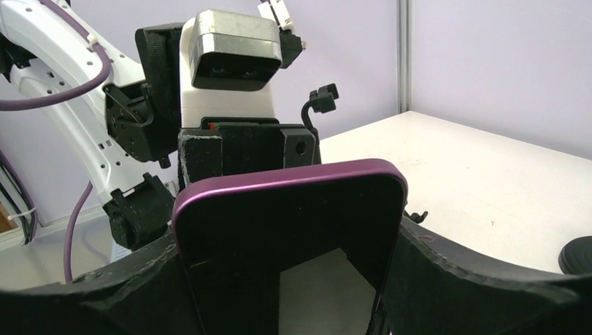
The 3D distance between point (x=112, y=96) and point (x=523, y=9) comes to 751 mm.
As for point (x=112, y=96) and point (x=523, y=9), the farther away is point (x=523, y=9).
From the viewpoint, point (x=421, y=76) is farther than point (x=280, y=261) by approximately 809 mm.
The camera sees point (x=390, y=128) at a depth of 878 mm.
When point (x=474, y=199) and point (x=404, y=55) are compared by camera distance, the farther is point (x=404, y=55).
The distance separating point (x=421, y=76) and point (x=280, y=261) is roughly 937 mm.
